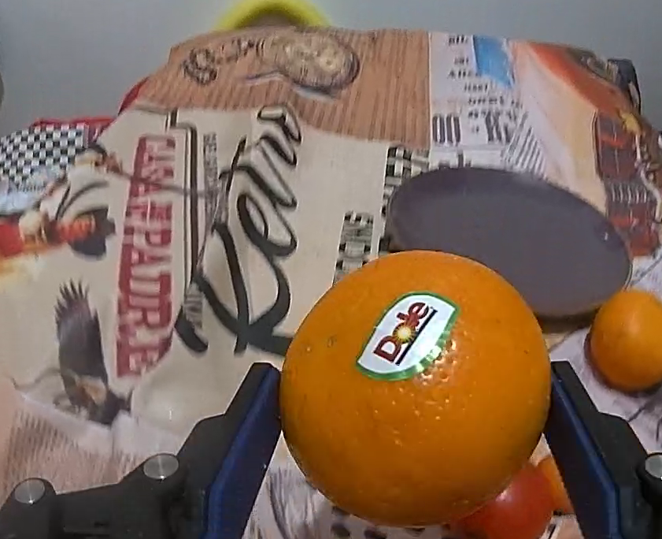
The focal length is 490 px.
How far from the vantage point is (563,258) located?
34.3 centimetres

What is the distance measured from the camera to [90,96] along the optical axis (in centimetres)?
127.9

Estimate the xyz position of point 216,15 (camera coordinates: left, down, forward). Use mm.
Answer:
(341, -689, 1188)

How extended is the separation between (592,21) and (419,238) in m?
1.44

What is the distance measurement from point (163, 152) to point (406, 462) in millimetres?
403

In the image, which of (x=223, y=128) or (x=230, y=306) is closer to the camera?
(x=230, y=306)

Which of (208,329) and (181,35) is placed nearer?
(208,329)

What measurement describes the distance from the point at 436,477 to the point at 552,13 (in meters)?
1.58

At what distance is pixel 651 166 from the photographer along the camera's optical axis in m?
0.45

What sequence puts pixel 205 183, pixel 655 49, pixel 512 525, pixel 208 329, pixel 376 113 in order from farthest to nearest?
1. pixel 655 49
2. pixel 376 113
3. pixel 205 183
4. pixel 208 329
5. pixel 512 525

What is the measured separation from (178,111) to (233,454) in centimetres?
45.7

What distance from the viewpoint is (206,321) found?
0.938 ft

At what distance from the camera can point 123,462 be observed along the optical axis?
0.697 feet

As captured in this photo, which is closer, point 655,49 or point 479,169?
point 479,169

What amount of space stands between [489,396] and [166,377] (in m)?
0.21

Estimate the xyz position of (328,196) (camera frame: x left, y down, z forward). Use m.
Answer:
(0.002, -0.061, 0.404)

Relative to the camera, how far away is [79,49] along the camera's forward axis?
3.857 feet

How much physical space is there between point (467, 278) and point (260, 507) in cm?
17.1

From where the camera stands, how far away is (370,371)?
89 millimetres

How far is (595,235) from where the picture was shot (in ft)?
1.16

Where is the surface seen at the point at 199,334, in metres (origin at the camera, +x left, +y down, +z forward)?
(0.078, 0.038, 0.276)

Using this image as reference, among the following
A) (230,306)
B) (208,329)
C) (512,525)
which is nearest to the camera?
(512,525)

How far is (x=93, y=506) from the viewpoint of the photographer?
70 mm
